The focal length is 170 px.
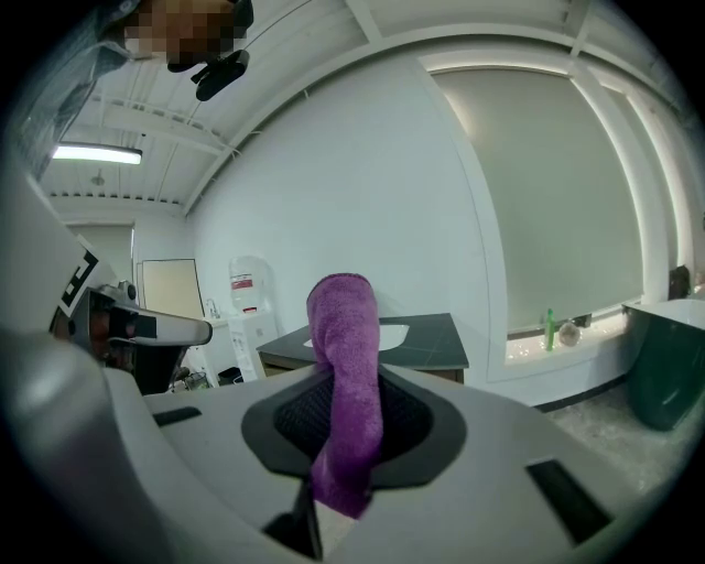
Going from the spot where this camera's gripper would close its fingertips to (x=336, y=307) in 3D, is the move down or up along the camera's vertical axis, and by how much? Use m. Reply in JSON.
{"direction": "up", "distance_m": 0.038}

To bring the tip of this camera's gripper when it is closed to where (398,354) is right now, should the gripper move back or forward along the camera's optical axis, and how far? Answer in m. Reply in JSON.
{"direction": "forward", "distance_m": 0.376}

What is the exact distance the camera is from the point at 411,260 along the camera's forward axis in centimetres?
84.8

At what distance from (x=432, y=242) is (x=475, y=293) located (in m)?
0.34

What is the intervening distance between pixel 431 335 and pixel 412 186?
0.75m

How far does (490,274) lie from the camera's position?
68.6 centimetres

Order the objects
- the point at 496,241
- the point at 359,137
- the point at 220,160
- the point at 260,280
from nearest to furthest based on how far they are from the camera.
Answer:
the point at 496,241, the point at 359,137, the point at 260,280, the point at 220,160

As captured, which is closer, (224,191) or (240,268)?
(240,268)

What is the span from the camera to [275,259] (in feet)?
4.19

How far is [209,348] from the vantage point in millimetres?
1341

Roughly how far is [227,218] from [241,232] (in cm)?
44.5

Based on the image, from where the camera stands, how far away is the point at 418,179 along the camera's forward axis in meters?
0.79

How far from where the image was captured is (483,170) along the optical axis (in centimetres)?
67.4

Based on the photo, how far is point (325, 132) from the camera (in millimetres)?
993

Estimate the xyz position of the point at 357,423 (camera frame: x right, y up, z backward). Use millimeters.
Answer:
(2, -77, -75)

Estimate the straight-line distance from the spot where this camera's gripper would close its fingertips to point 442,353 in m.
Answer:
0.44

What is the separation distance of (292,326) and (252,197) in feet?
4.24

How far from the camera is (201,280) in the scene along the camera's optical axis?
2.13 metres

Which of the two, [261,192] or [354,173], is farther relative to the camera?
[261,192]

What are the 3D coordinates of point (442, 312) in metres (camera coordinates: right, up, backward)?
(0.454, -0.155, -0.802)

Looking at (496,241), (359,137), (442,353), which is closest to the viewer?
(442,353)

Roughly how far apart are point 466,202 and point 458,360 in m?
0.75

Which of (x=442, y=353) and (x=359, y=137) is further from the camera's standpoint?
(x=359, y=137)

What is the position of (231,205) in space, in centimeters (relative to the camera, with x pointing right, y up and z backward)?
(-141.4, 88.9, -156.9)

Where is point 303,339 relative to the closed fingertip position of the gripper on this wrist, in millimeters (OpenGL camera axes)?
(-241, -226, -662)

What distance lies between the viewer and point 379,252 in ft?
3.00

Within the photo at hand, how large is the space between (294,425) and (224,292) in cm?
231.2
